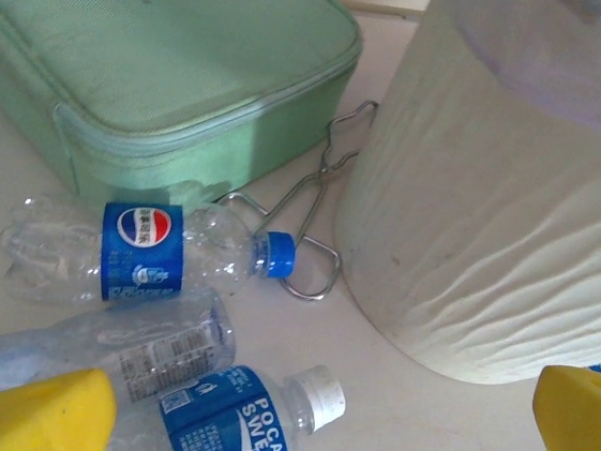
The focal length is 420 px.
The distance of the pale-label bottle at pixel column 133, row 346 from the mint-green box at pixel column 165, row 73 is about 15.2 cm.
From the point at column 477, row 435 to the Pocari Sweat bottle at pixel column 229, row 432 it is 18.3 cm.
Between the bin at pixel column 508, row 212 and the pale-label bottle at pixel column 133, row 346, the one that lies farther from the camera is the pale-label bottle.
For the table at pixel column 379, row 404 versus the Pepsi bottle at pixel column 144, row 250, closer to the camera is the Pepsi bottle.
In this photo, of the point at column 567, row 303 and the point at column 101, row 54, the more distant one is the point at column 101, row 54.
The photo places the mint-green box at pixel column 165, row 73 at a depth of 24.6 cm.
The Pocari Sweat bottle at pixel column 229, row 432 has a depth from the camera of 18.3 cm.
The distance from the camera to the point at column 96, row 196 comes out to 26.3 cm.
